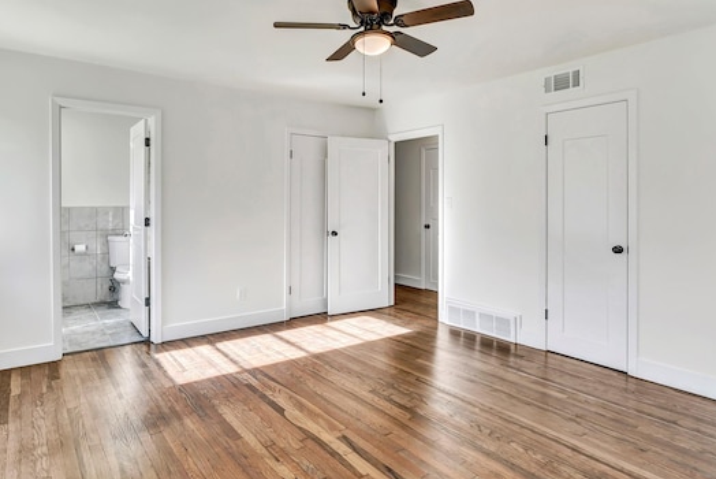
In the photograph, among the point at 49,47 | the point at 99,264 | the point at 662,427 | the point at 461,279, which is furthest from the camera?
the point at 99,264

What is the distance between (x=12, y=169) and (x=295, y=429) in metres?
2.92

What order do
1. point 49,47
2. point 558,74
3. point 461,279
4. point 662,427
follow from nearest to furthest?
1. point 662,427
2. point 49,47
3. point 558,74
4. point 461,279

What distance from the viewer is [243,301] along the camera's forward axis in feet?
15.5

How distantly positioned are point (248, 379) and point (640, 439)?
8.15ft

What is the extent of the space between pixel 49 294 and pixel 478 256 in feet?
12.6

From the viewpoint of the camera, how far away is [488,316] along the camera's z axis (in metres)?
4.57

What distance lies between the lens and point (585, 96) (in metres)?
3.75

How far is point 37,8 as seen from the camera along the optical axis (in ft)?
8.73

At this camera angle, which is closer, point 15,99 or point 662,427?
point 662,427

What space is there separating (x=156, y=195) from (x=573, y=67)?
3.78 meters

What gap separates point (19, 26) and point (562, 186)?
424cm

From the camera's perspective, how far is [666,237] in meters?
3.35

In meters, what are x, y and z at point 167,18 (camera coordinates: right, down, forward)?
(-1.22, -1.42, 2.84)

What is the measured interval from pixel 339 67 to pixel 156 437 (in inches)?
121

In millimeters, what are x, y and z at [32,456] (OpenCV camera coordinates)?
(-1681, 1115, 2319)

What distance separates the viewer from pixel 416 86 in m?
4.60

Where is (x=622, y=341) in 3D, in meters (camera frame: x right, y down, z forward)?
(2.03, 0.78, 3.63)

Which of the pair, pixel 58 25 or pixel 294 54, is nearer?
pixel 58 25

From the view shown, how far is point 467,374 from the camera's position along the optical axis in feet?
11.7

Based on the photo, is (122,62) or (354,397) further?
(122,62)

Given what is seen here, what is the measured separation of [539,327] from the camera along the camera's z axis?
13.7 feet

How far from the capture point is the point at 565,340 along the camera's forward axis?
4.02m
